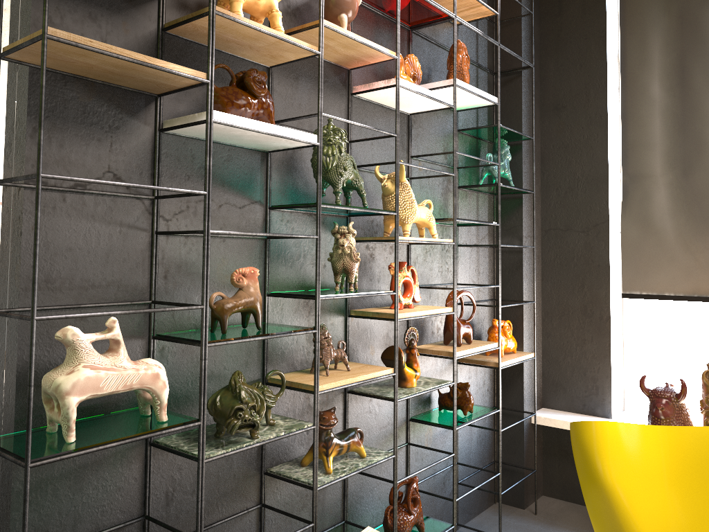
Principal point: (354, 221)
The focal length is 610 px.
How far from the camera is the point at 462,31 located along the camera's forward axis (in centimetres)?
368

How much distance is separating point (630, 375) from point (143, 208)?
3.33m

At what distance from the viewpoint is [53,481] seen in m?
1.72

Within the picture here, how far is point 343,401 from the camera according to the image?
272 centimetres

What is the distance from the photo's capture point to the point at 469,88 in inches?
125

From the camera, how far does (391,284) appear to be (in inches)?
111

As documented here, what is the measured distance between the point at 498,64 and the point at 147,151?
2172 millimetres

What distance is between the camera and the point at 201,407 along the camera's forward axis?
1.79 m

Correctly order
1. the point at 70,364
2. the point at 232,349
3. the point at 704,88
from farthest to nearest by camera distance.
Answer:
1. the point at 704,88
2. the point at 232,349
3. the point at 70,364

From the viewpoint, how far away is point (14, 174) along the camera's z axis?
67.6 inches

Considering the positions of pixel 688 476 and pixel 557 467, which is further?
pixel 557 467

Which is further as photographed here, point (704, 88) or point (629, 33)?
point (629, 33)

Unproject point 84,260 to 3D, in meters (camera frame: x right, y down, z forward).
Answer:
(-0.80, 0.11, 1.80)

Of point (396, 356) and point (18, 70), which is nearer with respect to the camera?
point (18, 70)

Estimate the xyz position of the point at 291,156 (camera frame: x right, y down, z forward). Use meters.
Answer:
(-0.26, -0.27, 2.50)

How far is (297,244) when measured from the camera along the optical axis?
2.51 m

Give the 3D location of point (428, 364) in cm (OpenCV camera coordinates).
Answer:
(40, 76, 328)

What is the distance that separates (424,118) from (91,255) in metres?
2.01

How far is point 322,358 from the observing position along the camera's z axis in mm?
2387

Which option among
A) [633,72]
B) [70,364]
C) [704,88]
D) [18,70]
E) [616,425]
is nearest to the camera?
[70,364]

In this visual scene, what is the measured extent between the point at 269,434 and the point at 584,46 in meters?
3.21

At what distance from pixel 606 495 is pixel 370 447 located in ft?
3.11

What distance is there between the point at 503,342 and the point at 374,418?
105cm
